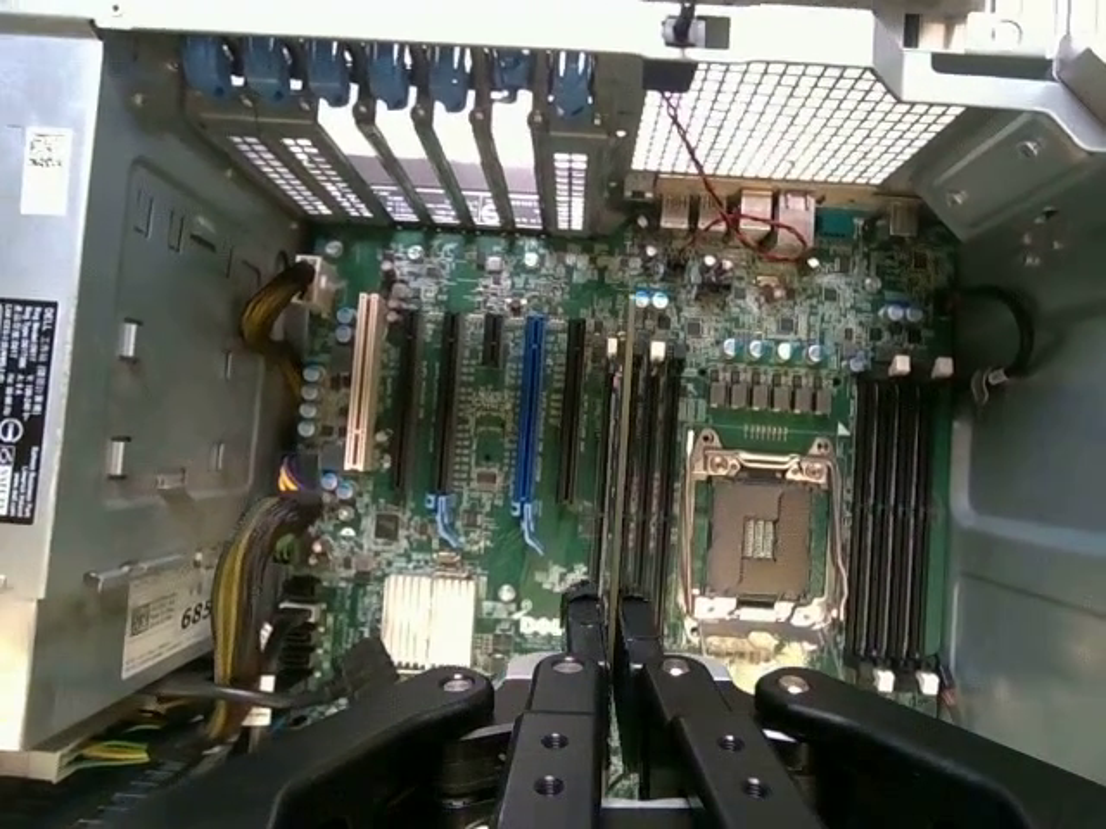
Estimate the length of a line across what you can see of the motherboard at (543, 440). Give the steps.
Real size ≈ 31.8 cm
Opposite edges: (296, 429), (947, 460)
Apparent size = √((947 − 296)² + (460 − 429)²) = 652 px
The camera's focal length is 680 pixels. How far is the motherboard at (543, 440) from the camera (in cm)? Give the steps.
Distance = focal length × real size / apparent size = 680 × 31.8 / 652 = 33.2 cm
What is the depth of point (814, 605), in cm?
32.7
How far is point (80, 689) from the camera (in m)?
0.211
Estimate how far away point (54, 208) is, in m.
0.196
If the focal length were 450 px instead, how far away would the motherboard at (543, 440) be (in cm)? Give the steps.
Distance = focal length × real size / apparent size = 450 × 31.8 / 652 = 21.9 cm
